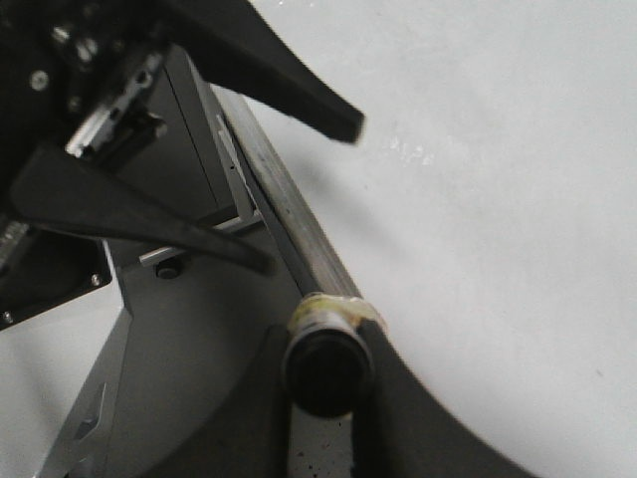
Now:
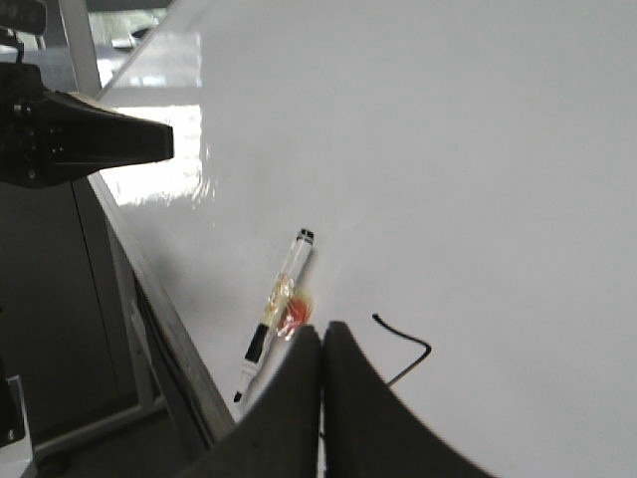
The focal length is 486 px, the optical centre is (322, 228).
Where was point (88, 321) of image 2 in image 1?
[175, 135]
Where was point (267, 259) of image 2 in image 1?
[396, 51]
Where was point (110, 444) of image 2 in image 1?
[217, 251]
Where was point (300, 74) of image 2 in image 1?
out of view
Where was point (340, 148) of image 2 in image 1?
out of view
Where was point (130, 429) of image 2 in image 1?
[233, 238]
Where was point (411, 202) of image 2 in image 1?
out of view
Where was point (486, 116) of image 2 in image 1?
out of view
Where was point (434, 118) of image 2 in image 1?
out of view
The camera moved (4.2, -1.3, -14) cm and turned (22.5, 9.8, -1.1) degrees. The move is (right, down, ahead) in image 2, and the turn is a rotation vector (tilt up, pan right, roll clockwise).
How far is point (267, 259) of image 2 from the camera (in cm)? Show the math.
Same point in image 1: (396, 51)
Lens distortion: small
Without the rotation = (396, 51) rotated by (-22.5, -9.8, 1.1) degrees = (311, 251)
Shift in x = 311 - 267 = 44 px
Pixels from centre = 311 - 322 = -11 px
Depth = (focal length * move right - pixels from centre * move ahead) / shift = (486 * 4.2 - (-11) * (-14)) / 44 = (2041.2 - 154) / 44 = 1887.2 / 44 = 42.9 cm
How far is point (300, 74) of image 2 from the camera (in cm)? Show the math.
Same point in image 1: out of view, so can't triangulate
Depth by eye ~ 53.9 cm
